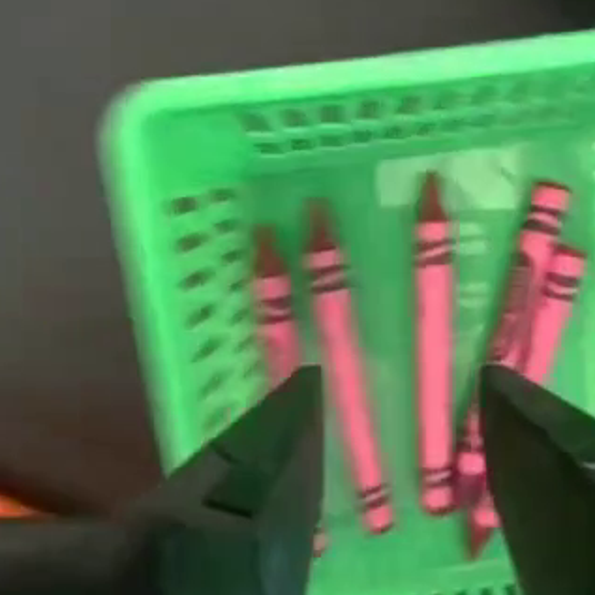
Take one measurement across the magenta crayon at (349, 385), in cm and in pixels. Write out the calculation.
Actual size ≈ 9.4 cm
Opposite edges: (311, 204), (380, 531)
Apparent size = √((380 − 311)² + (531 − 204)²) = 334 px
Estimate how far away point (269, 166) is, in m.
0.148
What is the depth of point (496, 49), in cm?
9.9
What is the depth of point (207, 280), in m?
0.121
